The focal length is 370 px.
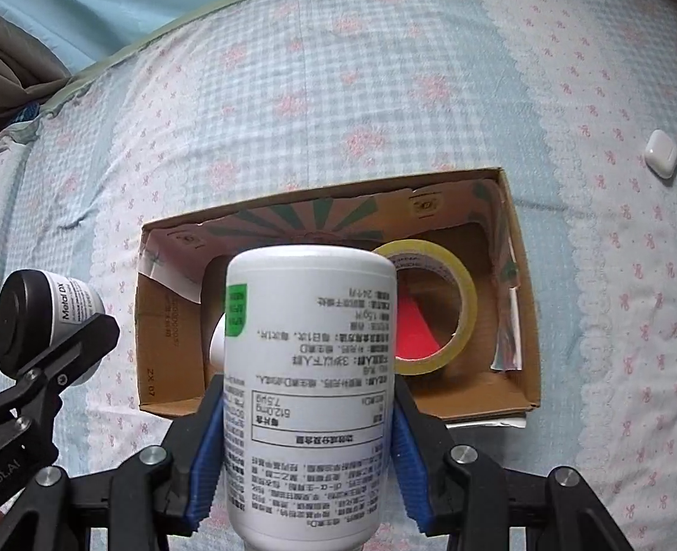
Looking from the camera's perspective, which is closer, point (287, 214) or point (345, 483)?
point (345, 483)

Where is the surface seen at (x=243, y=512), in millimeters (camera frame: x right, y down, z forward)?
(-23, 60, 75)

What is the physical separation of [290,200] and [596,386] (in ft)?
1.056

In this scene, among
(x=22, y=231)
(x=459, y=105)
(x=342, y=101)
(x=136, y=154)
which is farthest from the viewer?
(x=22, y=231)

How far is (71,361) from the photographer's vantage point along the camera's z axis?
0.116 m

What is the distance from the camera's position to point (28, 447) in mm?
77

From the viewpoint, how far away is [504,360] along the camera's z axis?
25.7 centimetres

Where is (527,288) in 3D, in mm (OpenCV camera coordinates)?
(123, 7, 214)

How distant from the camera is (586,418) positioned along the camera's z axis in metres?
0.261

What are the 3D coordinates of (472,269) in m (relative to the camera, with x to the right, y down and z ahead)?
(0.122, -0.006, 0.316)

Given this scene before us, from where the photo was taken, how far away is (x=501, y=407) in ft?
0.673

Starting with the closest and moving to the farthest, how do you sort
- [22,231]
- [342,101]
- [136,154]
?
[342,101] → [136,154] → [22,231]

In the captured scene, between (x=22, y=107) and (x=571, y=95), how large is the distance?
118.3cm

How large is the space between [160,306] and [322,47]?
37.7 centimetres

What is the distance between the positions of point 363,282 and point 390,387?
2.9 cm

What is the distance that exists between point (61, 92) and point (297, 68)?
27.07 inches

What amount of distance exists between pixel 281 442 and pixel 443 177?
0.722ft

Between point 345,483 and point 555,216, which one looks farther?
point 555,216

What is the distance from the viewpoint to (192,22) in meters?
0.501

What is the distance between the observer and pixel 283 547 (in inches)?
2.77

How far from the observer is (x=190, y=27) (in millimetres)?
499

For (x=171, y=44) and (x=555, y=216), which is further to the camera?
(x=171, y=44)

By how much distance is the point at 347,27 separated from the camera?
0.409 metres
